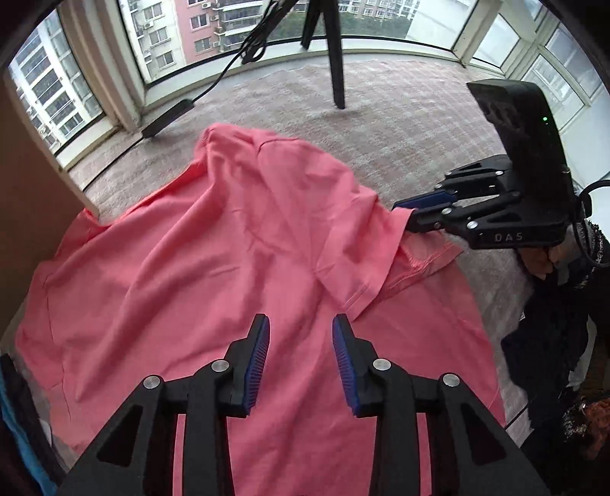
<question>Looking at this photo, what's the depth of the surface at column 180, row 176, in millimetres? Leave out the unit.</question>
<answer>198</answer>
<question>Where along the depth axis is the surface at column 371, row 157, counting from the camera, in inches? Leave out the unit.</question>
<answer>9.4</answer>
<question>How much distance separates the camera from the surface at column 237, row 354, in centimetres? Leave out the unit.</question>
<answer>8.2</answer>
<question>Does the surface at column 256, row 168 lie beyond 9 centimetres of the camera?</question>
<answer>yep</answer>
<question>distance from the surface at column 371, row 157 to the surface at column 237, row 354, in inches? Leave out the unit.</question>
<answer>9.4</answer>
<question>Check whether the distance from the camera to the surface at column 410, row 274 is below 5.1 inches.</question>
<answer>nope</answer>
